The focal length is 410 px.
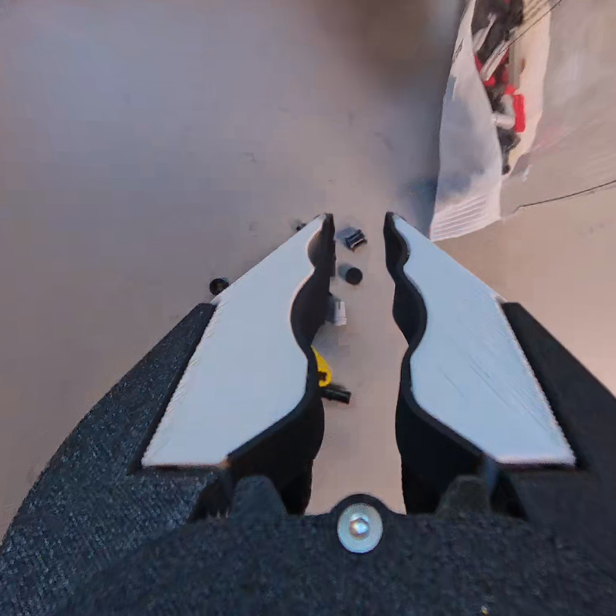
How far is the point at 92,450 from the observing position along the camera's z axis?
0.07 m

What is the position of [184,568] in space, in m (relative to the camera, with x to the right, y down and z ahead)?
(-0.013, 0.029, 0.054)

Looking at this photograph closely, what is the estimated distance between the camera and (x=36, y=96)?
0.21 m

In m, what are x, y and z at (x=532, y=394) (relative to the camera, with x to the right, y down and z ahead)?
(0.041, 0.015, 0.071)

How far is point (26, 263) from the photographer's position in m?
0.20

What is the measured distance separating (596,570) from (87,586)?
61 mm

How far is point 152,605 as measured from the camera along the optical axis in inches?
2.05

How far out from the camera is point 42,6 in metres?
0.21

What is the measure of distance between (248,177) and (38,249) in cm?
9.8

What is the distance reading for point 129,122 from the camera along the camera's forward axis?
198 millimetres

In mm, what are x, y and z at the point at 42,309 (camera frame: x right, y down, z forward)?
(-112, -3, 200)

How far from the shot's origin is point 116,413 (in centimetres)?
7.8

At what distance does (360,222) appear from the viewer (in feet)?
0.59

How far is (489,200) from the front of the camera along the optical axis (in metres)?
0.14
